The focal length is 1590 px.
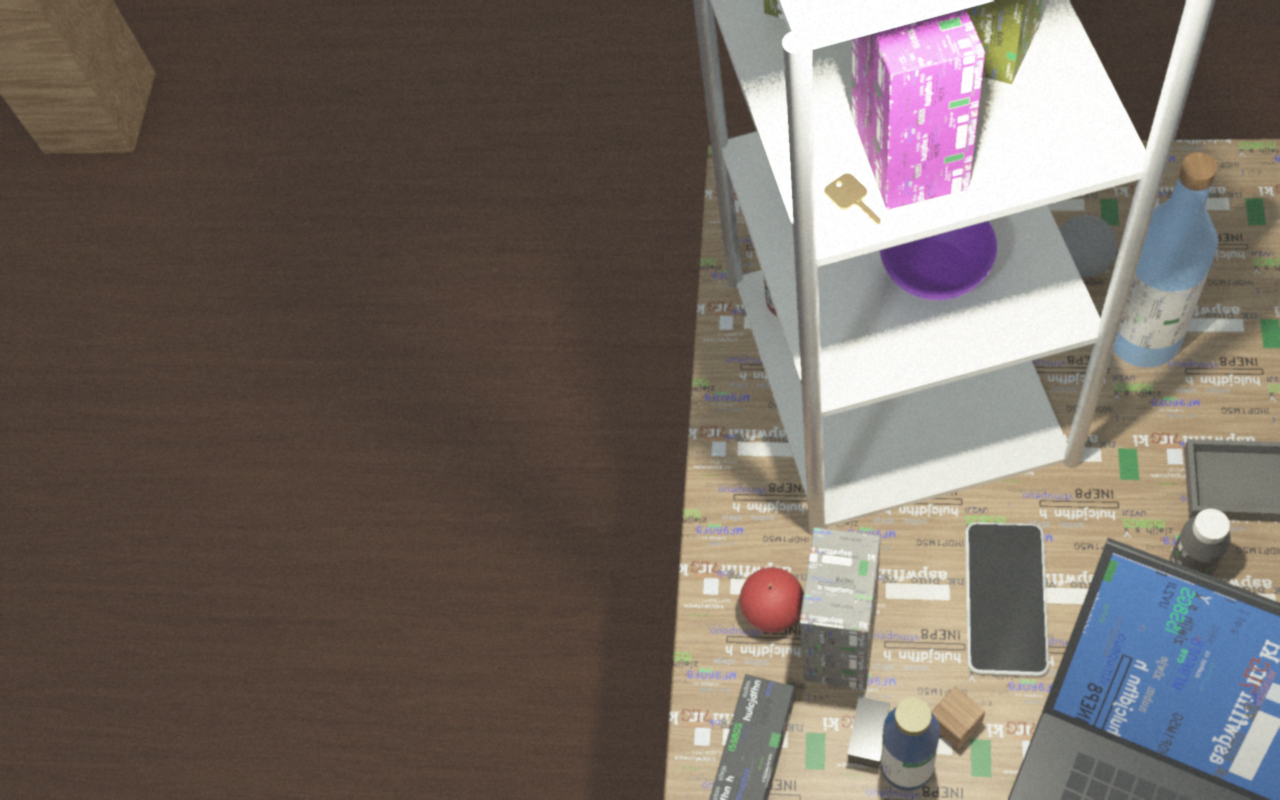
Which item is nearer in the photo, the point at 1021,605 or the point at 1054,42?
the point at 1054,42

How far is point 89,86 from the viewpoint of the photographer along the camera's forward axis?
2.900m

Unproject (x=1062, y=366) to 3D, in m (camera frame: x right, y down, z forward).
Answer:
(0.445, -0.035, 1.679)

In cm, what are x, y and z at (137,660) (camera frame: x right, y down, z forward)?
(-81.2, 42.1, 257.5)

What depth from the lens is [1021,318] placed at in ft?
4.662

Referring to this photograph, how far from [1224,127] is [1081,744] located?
168.1 cm

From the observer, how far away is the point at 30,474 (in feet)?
9.065

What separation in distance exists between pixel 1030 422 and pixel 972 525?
0.131 meters

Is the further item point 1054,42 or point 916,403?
point 916,403

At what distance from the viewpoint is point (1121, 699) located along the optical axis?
1.448 metres

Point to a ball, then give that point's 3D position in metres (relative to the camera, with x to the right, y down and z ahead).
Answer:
(1089,244), at (0.472, -0.163, 1.673)

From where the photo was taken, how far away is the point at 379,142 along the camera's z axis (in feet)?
9.911

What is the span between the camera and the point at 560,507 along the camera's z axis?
2617 millimetres

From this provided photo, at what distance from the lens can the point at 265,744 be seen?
2.483 metres

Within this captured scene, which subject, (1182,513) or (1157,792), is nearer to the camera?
(1157,792)

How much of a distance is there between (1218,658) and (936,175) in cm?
52.3

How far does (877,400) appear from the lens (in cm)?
140.7

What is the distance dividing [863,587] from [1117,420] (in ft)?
1.306
